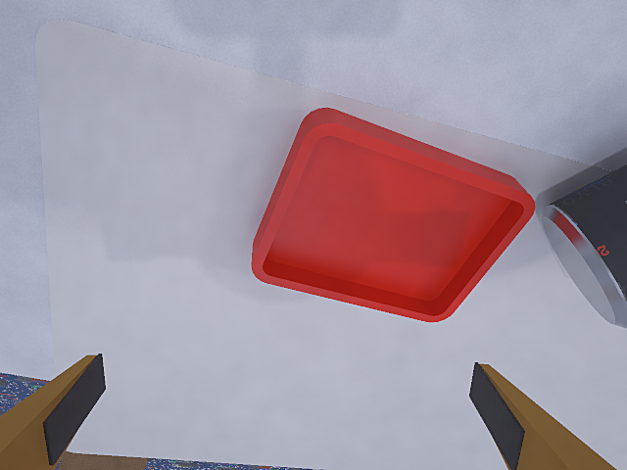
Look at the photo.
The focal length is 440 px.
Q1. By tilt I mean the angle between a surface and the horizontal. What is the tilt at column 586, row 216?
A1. Approximately 85°

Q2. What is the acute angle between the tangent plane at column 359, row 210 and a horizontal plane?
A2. Approximately 0°

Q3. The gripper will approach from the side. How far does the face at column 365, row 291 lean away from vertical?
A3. Approximately 0°

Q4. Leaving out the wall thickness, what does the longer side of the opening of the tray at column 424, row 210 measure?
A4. Approximately 10.7 cm

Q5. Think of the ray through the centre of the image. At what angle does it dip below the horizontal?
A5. Approximately 53°

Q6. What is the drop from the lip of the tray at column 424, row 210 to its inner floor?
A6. Approximately 1.2 cm

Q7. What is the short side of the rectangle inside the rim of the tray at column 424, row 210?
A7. Approximately 8.0 cm

